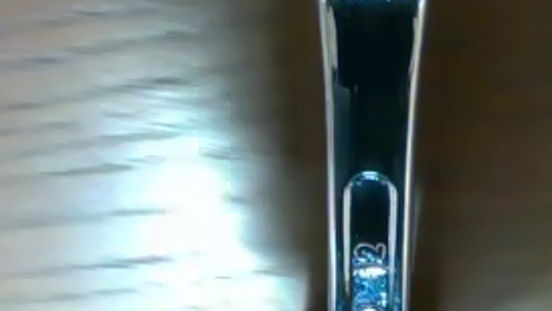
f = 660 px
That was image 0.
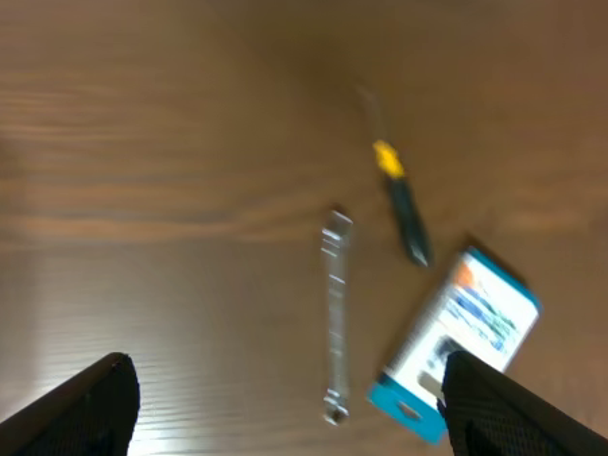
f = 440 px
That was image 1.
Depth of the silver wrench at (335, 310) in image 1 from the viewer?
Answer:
35.4 cm
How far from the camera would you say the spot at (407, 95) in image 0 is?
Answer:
7.4 cm
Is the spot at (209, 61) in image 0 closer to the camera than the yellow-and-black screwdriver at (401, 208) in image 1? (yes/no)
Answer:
yes
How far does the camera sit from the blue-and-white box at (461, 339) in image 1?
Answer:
35.3 cm
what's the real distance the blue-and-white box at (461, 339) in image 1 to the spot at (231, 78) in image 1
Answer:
27.4 cm
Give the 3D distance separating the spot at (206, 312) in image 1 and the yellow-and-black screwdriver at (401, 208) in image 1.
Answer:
17.3 cm
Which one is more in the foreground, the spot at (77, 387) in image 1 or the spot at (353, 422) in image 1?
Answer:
the spot at (77, 387) in image 1
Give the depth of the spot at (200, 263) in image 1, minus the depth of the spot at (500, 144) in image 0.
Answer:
25.4 cm
